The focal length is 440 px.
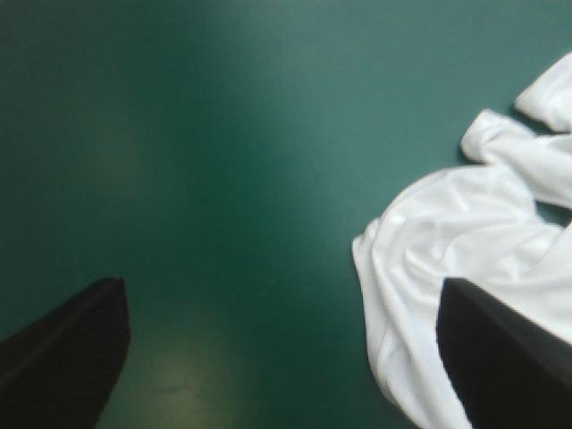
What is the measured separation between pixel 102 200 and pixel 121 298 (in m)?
0.334

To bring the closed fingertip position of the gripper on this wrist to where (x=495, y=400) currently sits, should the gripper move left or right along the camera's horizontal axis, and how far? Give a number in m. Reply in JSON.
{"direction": "right", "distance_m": 0.043}

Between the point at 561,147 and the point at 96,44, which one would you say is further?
the point at 96,44

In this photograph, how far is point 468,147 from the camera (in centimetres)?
37.1

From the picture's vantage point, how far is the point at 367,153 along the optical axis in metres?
0.391

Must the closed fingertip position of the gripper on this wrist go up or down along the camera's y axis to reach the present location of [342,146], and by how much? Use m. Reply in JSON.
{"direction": "up", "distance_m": 0.073}

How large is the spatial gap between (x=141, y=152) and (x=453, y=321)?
374mm

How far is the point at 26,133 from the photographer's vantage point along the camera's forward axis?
45.8 centimetres

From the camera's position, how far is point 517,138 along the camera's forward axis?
0.366m

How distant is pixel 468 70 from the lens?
39.6cm

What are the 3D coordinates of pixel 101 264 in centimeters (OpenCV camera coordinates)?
(-16.5, 6.5, 40.5)

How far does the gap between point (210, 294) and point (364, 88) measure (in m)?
0.231

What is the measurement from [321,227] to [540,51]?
0.805 ft

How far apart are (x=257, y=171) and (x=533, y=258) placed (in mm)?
234

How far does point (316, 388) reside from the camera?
0.348 m

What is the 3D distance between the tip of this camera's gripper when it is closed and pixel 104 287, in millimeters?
47

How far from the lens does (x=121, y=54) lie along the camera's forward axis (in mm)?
466

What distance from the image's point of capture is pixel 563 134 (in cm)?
36.7

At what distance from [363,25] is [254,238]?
0.754 ft

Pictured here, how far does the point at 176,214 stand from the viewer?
406 millimetres

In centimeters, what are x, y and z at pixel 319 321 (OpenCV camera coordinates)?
(3.0, 10.5, 36.0)

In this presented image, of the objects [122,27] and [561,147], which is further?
[122,27]

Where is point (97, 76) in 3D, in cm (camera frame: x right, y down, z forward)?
(-19.2, -12.1, 46.3)

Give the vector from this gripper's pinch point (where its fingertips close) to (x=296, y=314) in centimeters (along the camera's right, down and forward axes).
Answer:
(1.0, 6.9, 24.4)
